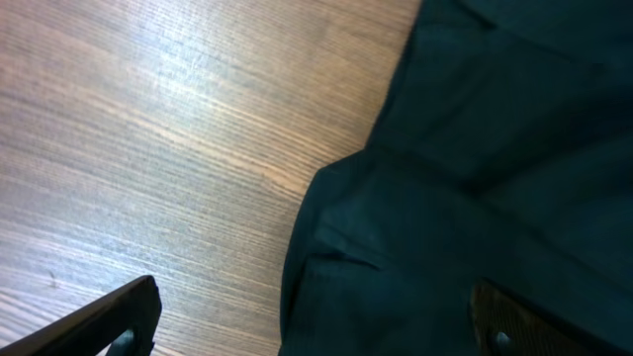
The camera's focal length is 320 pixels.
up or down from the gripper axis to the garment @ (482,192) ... down
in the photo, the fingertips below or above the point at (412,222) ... below
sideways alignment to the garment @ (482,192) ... right: 10.2 cm
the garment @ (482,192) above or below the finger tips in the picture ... above
